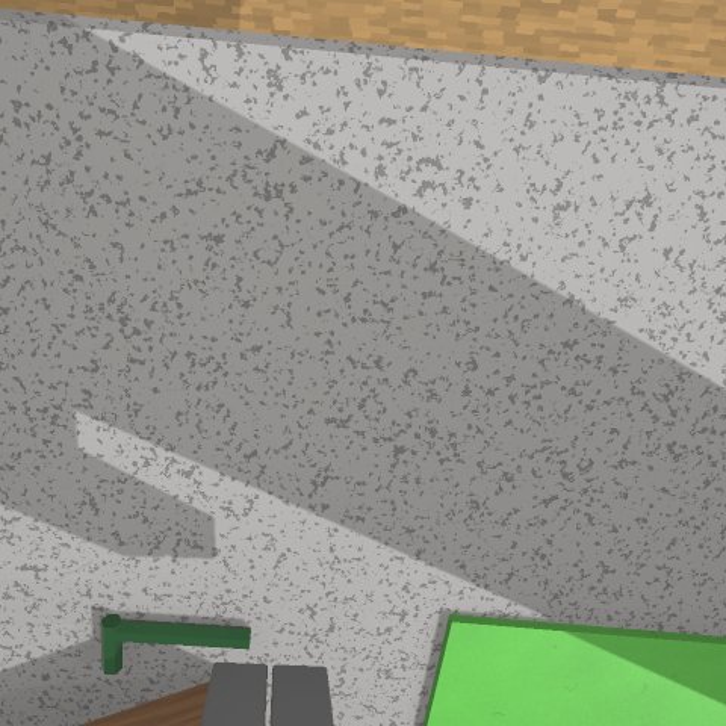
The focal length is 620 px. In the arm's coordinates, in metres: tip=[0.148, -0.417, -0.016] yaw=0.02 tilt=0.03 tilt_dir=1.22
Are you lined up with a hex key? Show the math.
Hex key: at (164, 636)
Spot straight below the gripper: (272, 588)
Error right in the picture ≈ -0.023 m
Error up in the picture ≈ -0.011 m
Picture right, in the arm's axes = (cos(yaw), sin(yaw)) = (cos(0.02), sin(0.02)) = (1.000, 0.020)
Picture up, in the arm's axes = (-sin(yaw), cos(yaw)) = (-0.020, 1.000)
Move = error right × picture right + error up × picture up = -0.023 × (1.000, 0.020) + (-0.011) × (-0.020, 1.000) = (-0.023, -0.011) m
Target = tip + move = (0.148, -0.417) + (-0.023, -0.011) = (0.125, -0.428) m
Length of the move = √((-0.023)² + (-0.011)²) = 0.025 m
Lined up (within 0.02 m)? 0.025 ≥ 0.02, so no
